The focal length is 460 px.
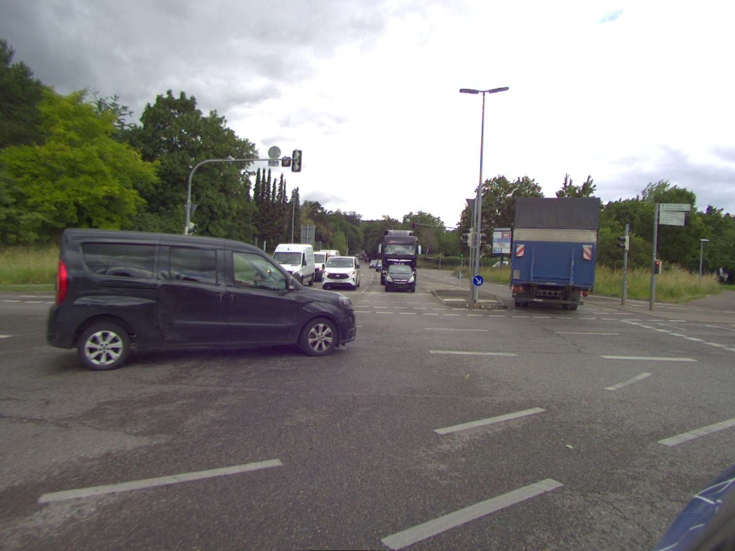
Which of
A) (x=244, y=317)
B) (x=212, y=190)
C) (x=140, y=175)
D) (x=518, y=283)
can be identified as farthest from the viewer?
(x=212, y=190)

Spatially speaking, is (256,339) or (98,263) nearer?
(98,263)

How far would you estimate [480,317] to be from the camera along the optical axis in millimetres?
13636

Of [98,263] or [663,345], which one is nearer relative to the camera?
[98,263]

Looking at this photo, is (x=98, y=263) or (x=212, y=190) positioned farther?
(x=212, y=190)

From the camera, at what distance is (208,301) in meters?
6.41

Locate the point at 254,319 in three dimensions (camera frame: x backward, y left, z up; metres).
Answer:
(-6.75, 1.70, -0.63)

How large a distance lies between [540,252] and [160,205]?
39.0 meters

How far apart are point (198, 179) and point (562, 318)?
40284 millimetres

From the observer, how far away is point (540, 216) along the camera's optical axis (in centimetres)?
1545

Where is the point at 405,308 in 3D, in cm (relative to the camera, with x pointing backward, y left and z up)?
(-1530, -126, -107)

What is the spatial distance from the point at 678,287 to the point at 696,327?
19430mm

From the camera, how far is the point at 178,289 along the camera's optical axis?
6.22 meters

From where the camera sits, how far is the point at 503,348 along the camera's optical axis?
8515 millimetres

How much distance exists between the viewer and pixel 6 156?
2999 centimetres

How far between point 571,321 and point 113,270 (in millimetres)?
11682

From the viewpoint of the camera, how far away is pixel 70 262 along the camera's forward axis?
5593mm

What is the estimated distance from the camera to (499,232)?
5216 centimetres

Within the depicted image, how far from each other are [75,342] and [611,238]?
3761 cm

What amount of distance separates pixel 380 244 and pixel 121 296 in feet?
87.2

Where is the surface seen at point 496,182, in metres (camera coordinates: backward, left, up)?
(-54.49, -15.09, 10.57)

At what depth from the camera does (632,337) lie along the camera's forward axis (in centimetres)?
1032

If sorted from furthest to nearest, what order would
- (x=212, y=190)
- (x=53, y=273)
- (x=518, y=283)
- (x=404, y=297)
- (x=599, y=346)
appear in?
(x=212, y=190) → (x=404, y=297) → (x=518, y=283) → (x=599, y=346) → (x=53, y=273)
